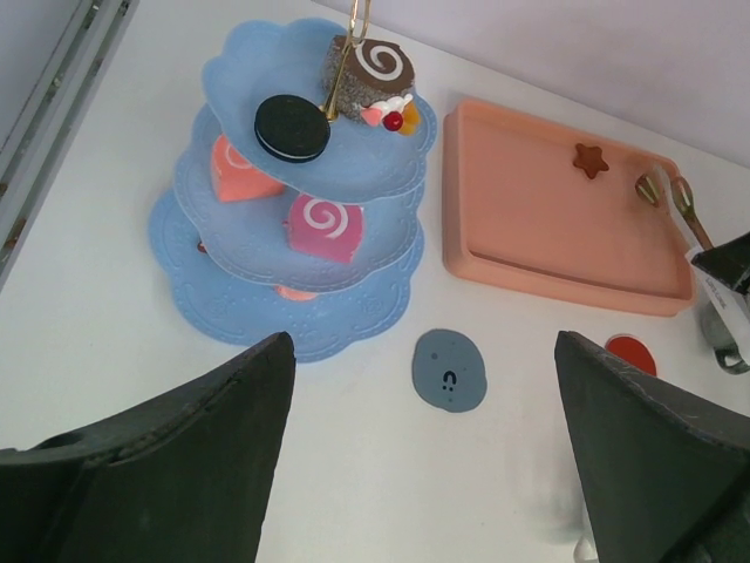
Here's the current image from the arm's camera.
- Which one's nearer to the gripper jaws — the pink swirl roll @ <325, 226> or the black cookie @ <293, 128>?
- The black cookie.
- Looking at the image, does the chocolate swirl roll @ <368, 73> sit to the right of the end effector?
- No.
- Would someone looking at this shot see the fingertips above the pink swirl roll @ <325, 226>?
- No.
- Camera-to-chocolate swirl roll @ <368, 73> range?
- ~325 millimetres.
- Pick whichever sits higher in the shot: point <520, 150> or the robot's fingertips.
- Point <520, 150>.
